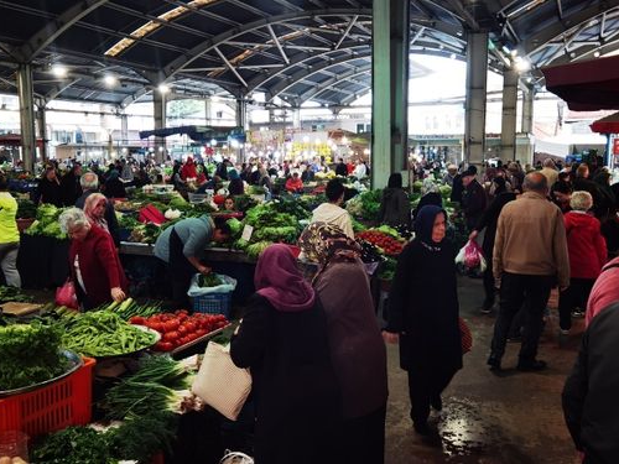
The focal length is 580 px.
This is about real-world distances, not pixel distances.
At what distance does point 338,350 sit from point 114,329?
161cm

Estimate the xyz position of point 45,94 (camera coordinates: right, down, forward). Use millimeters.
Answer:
(-15015, -7809, 32133)

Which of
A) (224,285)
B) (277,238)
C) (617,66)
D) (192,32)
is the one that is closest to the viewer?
(617,66)

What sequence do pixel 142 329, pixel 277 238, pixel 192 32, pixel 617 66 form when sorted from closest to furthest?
pixel 617 66, pixel 142 329, pixel 277 238, pixel 192 32

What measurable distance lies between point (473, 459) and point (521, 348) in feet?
6.43

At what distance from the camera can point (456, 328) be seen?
13.9ft

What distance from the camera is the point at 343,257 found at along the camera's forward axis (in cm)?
308

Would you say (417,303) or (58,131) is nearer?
(417,303)

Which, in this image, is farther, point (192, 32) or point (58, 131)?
point (58, 131)

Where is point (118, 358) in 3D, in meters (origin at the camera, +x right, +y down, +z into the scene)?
(-1.17, 0.77, 3.47)

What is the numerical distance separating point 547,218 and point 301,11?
1973 centimetres

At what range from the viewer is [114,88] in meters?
35.1

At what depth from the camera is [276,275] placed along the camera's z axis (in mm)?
2670

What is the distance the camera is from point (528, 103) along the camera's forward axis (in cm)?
3158

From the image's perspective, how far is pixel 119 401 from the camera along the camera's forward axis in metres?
3.17

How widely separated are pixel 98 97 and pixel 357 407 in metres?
37.4

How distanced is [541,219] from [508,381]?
152cm

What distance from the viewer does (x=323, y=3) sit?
72.6 ft

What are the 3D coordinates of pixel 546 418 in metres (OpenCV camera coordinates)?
(1.88, 1.49, 4.68)

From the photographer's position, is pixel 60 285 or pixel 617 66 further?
pixel 60 285

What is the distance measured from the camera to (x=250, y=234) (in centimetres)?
726

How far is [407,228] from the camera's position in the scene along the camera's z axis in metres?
8.72

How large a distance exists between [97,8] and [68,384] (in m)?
18.9
